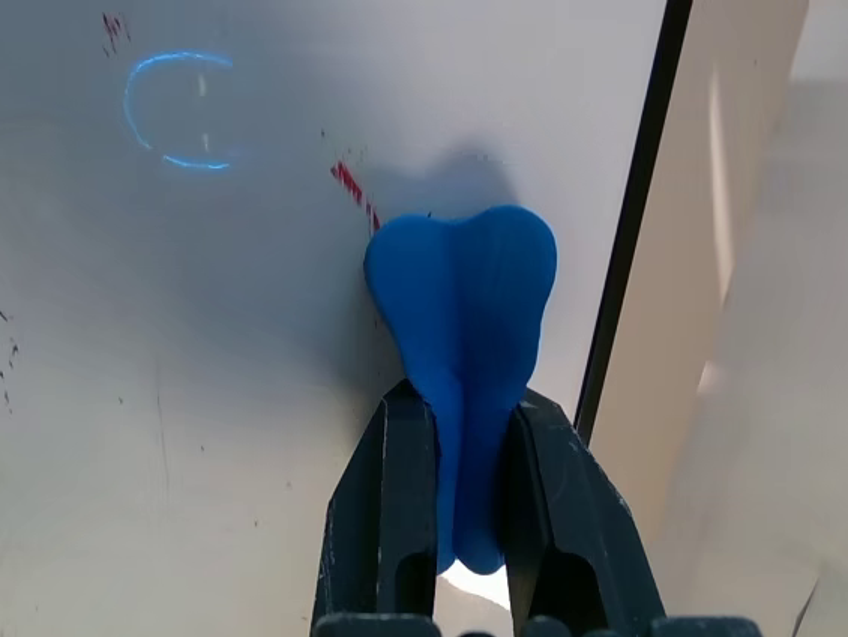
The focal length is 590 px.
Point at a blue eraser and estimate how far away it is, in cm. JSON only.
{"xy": [460, 289], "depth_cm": 10.6}
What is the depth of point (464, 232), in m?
0.11
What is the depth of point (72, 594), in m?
0.14
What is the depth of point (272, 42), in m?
0.11
